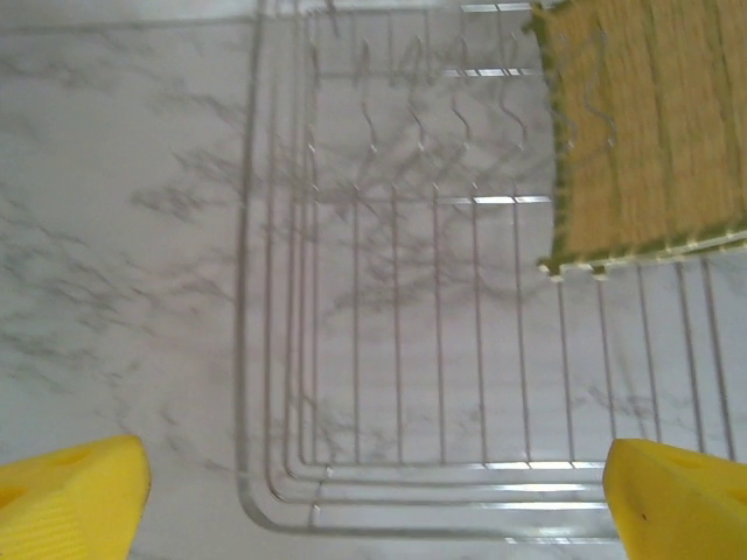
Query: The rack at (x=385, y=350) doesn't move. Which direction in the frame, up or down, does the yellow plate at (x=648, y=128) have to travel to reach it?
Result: down
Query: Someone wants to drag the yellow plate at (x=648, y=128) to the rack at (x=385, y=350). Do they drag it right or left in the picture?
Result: left
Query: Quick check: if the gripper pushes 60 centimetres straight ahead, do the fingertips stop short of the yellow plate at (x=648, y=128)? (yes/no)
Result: no
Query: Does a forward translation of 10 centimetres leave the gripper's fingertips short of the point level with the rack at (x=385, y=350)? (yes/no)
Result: yes
